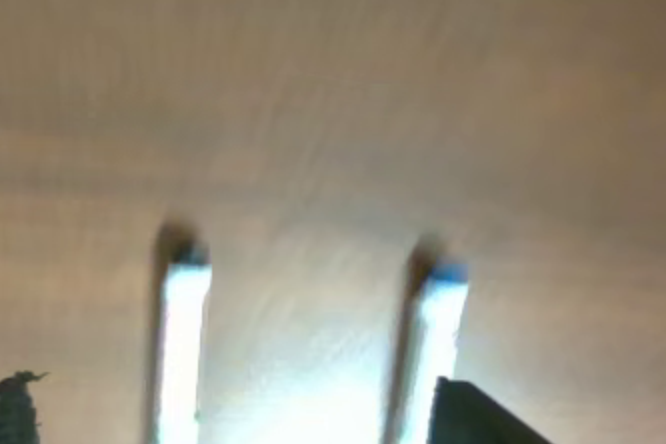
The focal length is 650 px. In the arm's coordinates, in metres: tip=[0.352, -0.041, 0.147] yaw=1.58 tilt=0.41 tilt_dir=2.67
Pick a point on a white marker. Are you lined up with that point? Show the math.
White marker: pixel (189, 277)
Spot straight below the gripper: (159, 241)
Gap right in the picture ≈ 0.010 m
Gap up in the picture ≈ -0.012 m
Picture right, in the arm's axes = (cos(yaw), sin(yaw)) = (cos(1.58), sin(1.58)) = (-0.009, 1.000)
Picture up, in the arm's axes = (-sin(yaw), cos(yaw)) = (-1.000, -0.009)
Move = gap right × picture right + gap up × picture up = 0.010 × (-0.009, 1.000) + (-0.012) × (-1.000, -0.009) = (0.012, 0.010) m
Target = tip + move = (0.352, -0.041) + (0.012, 0.010) = (0.364, -0.031) m
Distance to move = √(0.012² + 0.010²) = 0.016 m
Lined up (within 0.02 m)? 0.016 < 0.02, so yes
